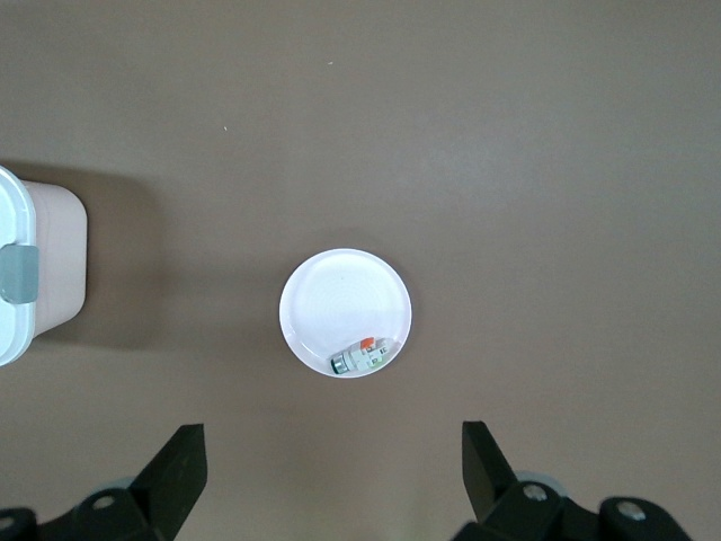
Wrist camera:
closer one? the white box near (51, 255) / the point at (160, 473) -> point at (160, 473)
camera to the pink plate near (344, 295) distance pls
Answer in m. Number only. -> 0.619
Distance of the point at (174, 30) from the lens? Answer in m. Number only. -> 0.580
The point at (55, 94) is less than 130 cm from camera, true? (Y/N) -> Y
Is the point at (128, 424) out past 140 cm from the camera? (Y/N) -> N
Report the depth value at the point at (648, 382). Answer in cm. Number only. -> 62.1
